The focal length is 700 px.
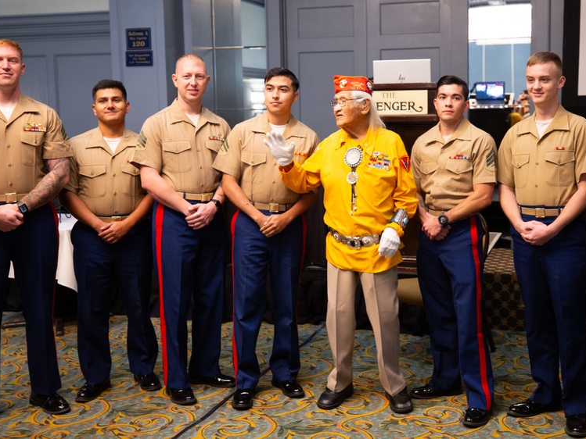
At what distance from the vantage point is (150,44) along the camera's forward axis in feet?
22.5

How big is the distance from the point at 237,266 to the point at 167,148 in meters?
0.68

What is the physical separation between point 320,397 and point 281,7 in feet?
15.2

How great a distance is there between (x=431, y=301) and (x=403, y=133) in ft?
4.21

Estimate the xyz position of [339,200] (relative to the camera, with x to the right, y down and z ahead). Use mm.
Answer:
(213, -88, 3206)

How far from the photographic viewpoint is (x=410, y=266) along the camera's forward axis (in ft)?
15.0

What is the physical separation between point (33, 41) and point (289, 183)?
19.1 feet

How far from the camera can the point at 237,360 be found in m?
3.53

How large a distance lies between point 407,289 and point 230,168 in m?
1.33

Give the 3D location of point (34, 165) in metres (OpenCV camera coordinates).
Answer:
(-1.19, -0.25, 3.31)

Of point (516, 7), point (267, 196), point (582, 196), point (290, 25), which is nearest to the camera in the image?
point (582, 196)

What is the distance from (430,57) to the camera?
21.6ft

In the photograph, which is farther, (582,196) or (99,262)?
(99,262)

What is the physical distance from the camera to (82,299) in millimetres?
3631

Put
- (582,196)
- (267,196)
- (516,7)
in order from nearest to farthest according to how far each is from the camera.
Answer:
(582,196)
(267,196)
(516,7)

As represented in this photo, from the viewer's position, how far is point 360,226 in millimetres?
3164

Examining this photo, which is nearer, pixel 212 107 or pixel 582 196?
pixel 582 196

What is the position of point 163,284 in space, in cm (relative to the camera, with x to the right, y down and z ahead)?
(-65, 33, 354)

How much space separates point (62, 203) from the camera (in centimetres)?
365

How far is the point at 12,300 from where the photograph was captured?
554 cm

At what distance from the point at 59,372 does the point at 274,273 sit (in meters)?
1.45

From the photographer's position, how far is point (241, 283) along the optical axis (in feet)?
11.4

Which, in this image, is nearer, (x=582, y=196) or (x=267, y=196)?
(x=582, y=196)
